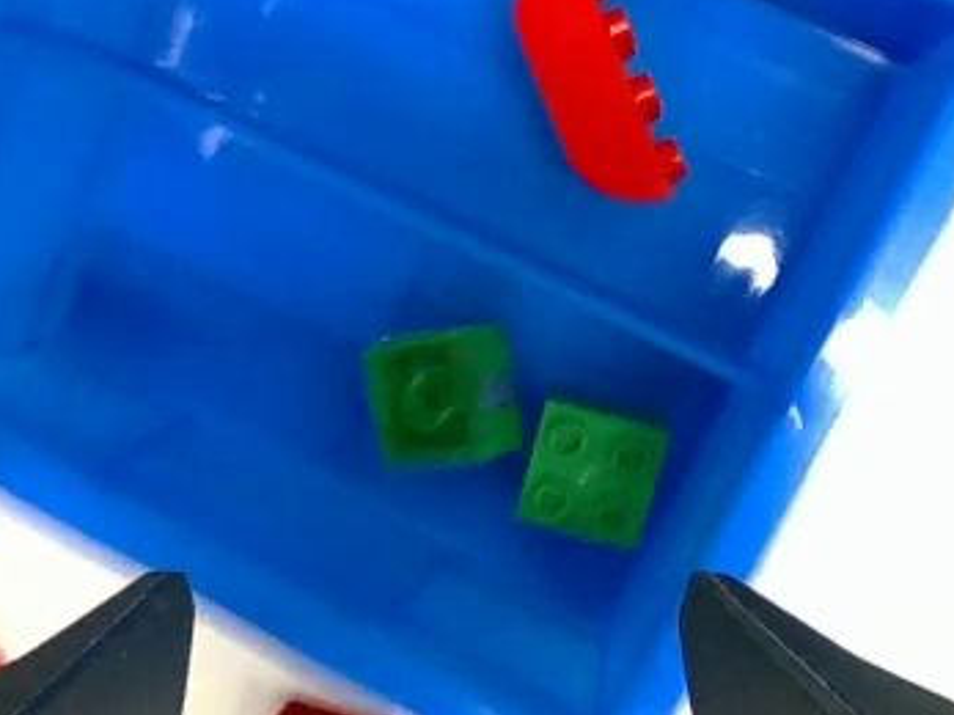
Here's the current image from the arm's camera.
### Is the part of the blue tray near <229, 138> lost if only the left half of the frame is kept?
No.

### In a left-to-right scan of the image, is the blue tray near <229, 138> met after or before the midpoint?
Before.

